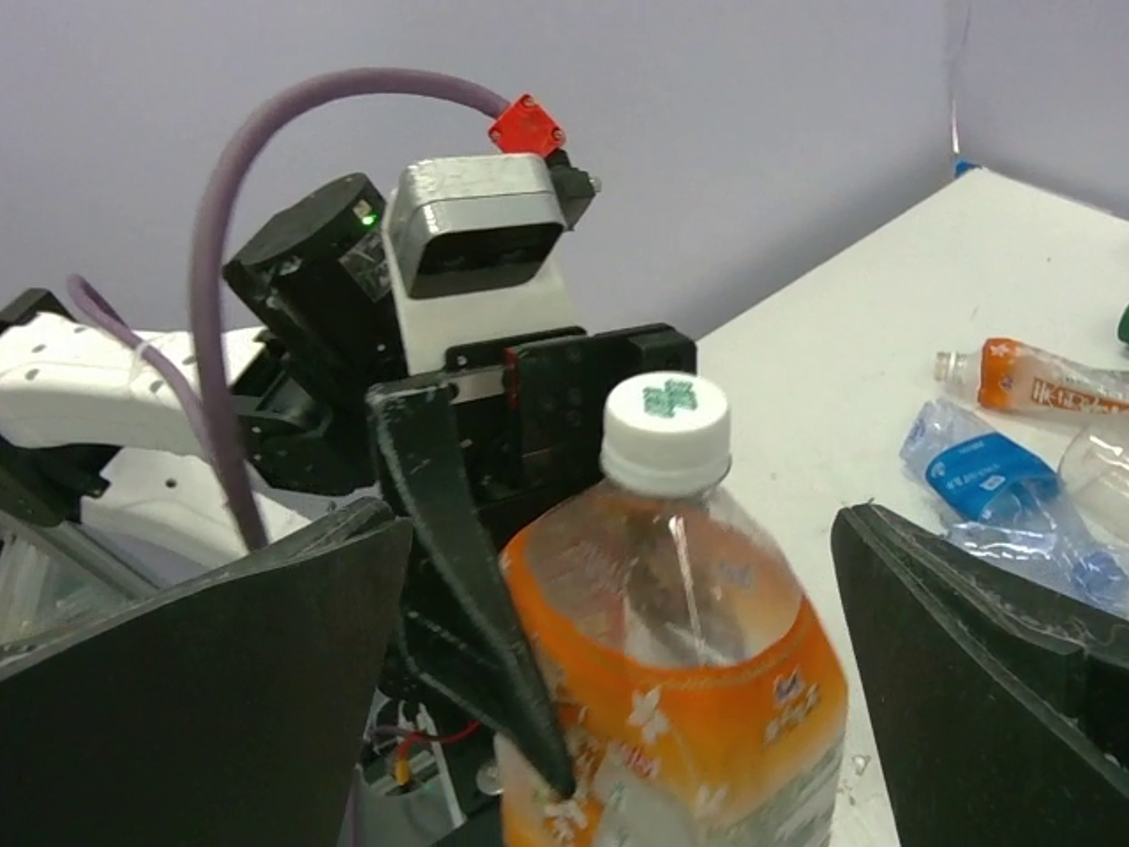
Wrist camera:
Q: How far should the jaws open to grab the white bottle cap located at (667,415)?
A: It's about 2.9 cm across.
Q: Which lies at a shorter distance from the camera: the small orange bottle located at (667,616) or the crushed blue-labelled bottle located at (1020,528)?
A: The small orange bottle, it seems.
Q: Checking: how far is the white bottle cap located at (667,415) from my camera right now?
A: 17.5 cm, roughly.
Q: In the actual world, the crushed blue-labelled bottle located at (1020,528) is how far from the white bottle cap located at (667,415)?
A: It comes to 45.3 cm.
